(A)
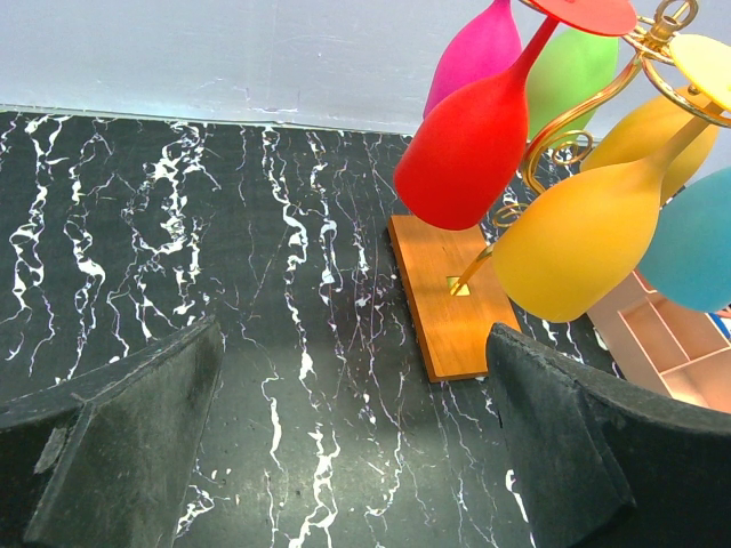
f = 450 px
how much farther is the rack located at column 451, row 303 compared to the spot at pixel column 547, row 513 Around 405 mm
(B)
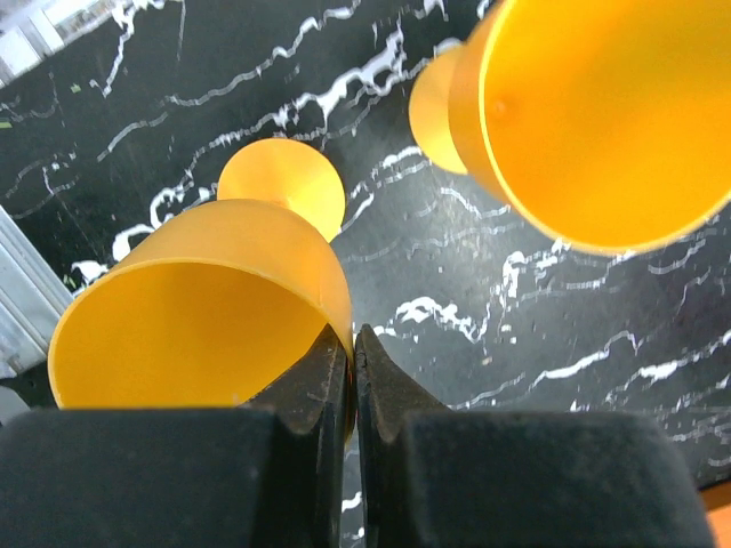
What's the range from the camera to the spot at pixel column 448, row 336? Around 322 mm
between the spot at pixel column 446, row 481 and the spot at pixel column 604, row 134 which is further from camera The spot at pixel column 604, row 134
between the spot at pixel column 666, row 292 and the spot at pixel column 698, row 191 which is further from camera The spot at pixel column 666, row 292
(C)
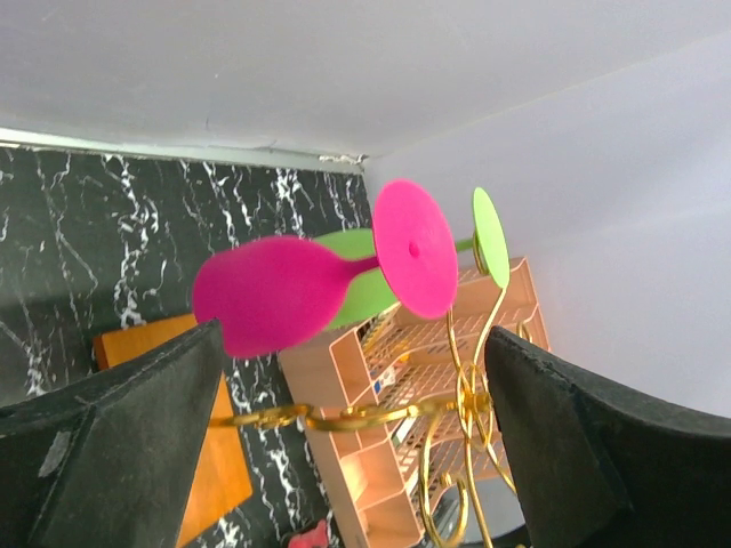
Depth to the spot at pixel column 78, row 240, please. Around 412 mm
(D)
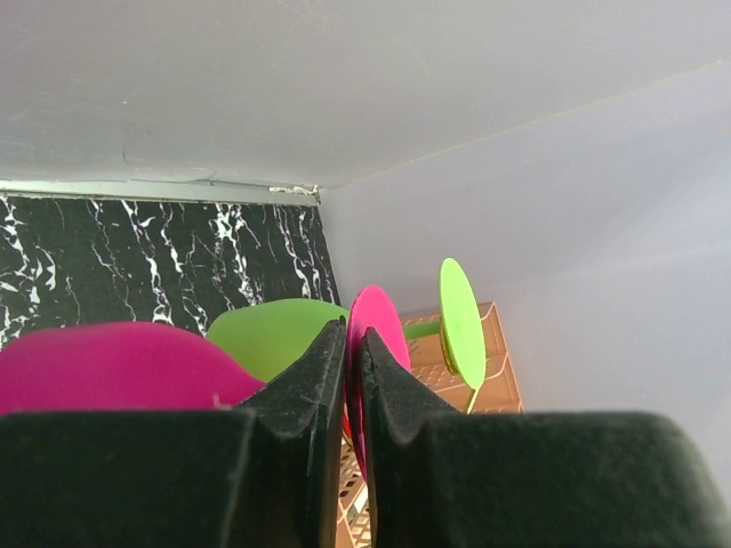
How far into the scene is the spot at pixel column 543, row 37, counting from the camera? Around 437 mm
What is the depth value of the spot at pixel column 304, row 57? Around 365 mm
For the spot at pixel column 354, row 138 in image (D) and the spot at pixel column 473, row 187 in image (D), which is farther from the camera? The spot at pixel column 473, row 187 in image (D)
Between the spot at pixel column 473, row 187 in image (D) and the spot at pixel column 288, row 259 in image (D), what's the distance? Around 329 mm
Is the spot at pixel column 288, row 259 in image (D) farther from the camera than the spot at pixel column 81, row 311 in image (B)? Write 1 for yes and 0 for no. 1
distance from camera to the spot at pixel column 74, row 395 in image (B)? Around 121 mm
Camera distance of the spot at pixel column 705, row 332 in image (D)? Around 607 mm
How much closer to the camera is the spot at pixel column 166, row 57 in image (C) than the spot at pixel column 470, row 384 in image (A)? 102 mm
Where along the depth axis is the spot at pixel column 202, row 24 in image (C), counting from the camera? Around 351 mm
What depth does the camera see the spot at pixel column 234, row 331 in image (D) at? Around 294 mm
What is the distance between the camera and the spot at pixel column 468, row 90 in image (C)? Around 676 mm
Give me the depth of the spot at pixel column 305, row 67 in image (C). Around 474 mm
